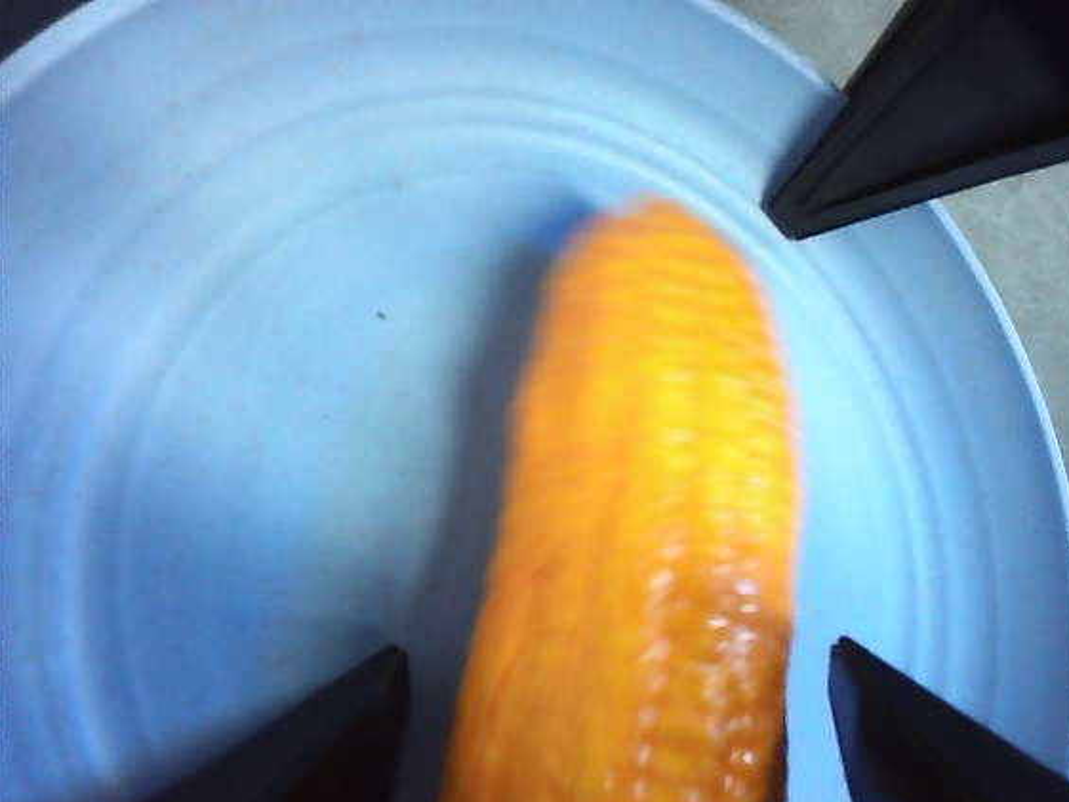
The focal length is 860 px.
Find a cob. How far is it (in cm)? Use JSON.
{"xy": [646, 627], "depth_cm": 10.9}
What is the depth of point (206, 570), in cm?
12.9
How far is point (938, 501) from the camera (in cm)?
18.9
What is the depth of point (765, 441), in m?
0.12
